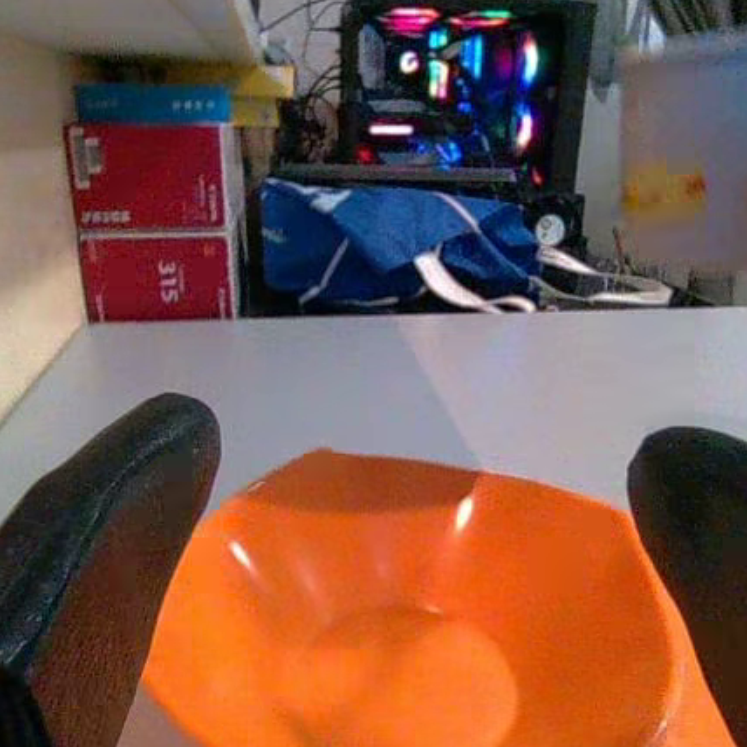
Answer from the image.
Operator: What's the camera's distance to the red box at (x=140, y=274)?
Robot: 744 mm.
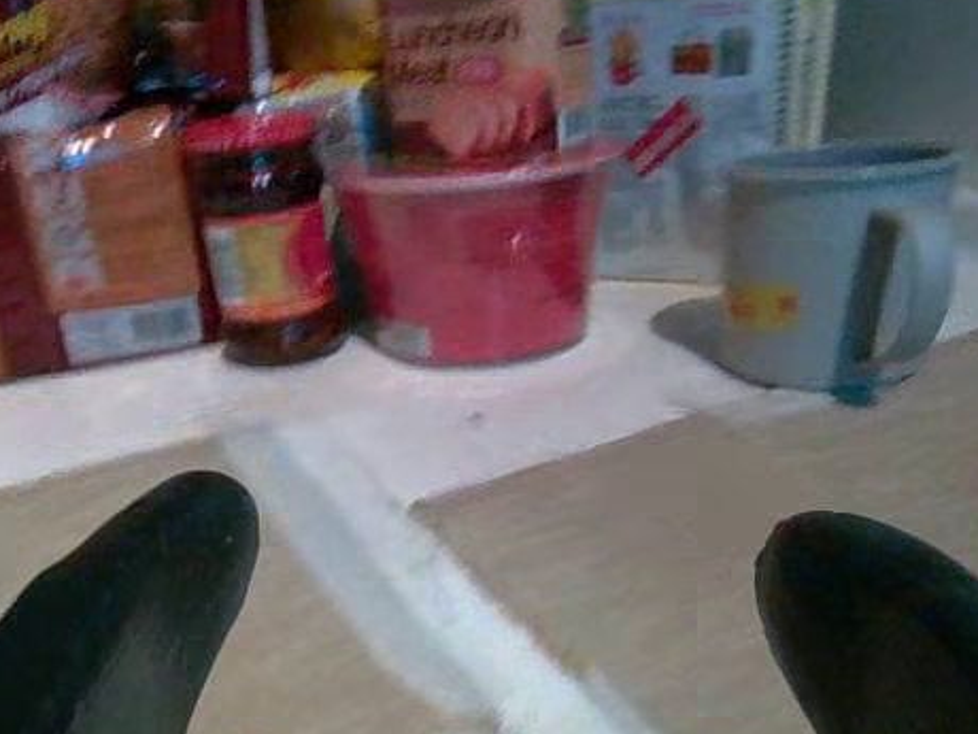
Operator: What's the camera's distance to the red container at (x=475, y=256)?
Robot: 350 mm.
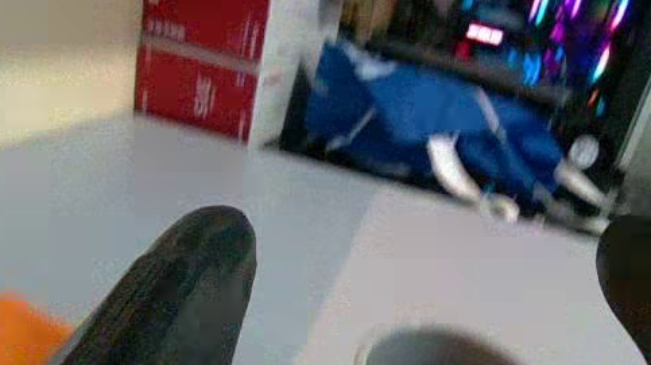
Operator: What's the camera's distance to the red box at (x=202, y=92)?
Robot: 655 mm.
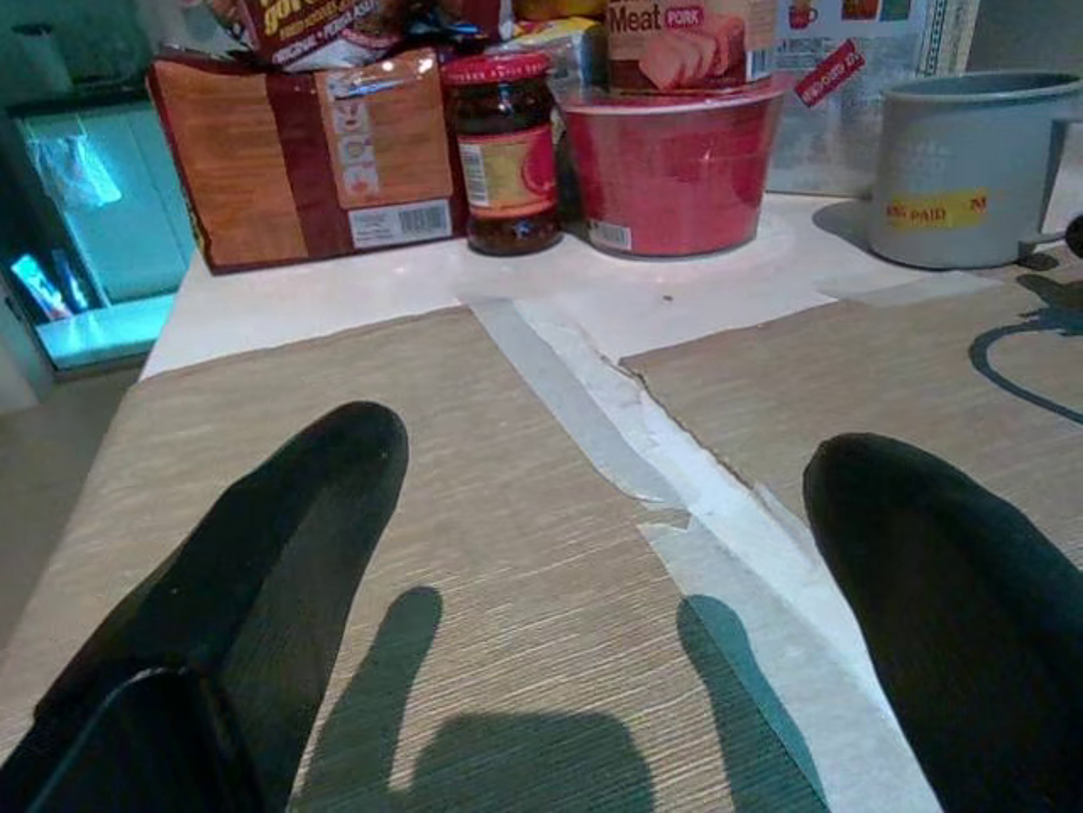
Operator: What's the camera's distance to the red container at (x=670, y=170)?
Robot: 351 mm.
